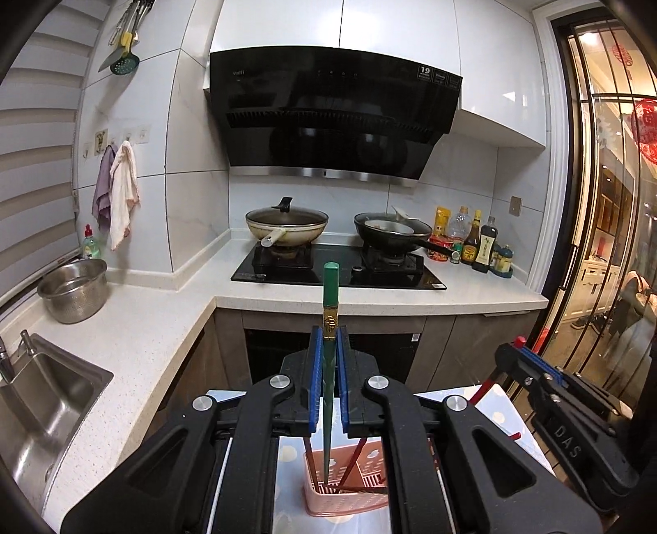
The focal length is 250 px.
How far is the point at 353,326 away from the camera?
76.6 centimetres

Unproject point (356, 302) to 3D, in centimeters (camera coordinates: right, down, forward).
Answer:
(8.0, 10.4, 73.2)

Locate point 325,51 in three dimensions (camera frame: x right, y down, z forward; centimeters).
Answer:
(-1.4, -69.1, 59.4)

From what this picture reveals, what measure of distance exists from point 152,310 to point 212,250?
0.438 m

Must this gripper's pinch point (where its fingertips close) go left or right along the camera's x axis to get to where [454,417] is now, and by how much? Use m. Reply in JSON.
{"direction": "right", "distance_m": 0.036}

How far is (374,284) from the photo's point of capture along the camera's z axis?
33.31 inches

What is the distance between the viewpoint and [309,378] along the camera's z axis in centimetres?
8.2

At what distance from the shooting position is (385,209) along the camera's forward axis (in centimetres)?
122.1

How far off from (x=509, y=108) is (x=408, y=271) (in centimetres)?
83.0

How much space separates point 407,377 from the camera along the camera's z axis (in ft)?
2.901

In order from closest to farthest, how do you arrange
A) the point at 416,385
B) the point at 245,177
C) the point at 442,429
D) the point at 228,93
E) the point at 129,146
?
the point at 442,429 → the point at 129,146 → the point at 228,93 → the point at 416,385 → the point at 245,177

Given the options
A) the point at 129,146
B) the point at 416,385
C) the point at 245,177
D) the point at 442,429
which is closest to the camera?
the point at 442,429

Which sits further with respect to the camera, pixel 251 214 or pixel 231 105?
pixel 251 214

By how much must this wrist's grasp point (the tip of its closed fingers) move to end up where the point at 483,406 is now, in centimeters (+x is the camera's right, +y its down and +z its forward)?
(34.2, 27.7, 29.2)

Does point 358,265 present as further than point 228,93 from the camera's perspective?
Yes

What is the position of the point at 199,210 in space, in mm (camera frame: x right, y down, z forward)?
(-478, -208, 832)

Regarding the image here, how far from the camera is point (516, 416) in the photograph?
0.382 meters

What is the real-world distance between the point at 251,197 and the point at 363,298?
766mm

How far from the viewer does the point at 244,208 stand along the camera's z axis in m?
1.184

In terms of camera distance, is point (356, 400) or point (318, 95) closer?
point (356, 400)

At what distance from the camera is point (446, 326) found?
80.0cm

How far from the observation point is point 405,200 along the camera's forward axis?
120.8 cm

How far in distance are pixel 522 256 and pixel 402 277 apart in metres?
0.683

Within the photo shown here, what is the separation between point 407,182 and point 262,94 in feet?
2.482

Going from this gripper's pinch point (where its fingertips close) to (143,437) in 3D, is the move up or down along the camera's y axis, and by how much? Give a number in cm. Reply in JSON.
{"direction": "down", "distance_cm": 26.0}

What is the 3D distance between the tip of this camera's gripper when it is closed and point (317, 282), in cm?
70.0

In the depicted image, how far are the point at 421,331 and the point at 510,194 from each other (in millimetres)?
924
